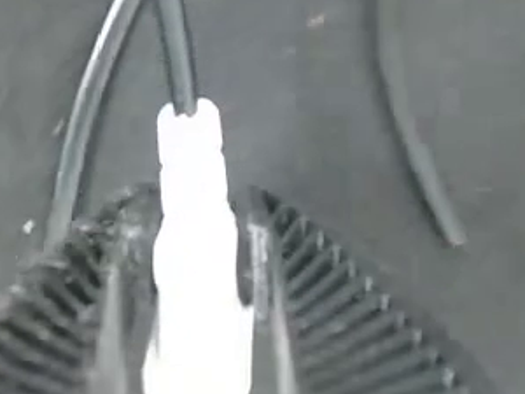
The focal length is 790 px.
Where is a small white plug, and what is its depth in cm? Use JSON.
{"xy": [193, 300], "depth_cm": 12.1}
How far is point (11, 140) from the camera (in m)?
0.163
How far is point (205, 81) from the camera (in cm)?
16.6
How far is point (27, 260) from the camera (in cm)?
17.0
